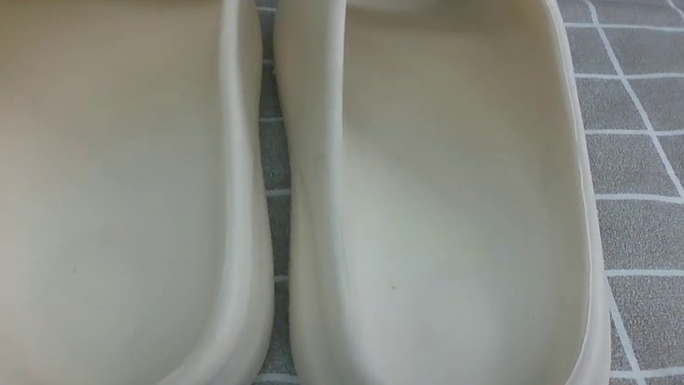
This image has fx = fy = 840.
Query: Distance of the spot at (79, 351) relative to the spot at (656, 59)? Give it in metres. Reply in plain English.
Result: roughly 0.287 m
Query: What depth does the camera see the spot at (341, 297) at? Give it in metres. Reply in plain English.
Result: Looks like 0.220 m.
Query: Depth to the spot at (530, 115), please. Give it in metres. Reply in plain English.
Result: Its depth is about 0.289 m.
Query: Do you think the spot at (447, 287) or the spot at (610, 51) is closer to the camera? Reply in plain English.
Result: Looks like the spot at (447, 287).
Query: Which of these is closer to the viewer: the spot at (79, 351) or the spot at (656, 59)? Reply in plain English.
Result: The spot at (79, 351) is closer.
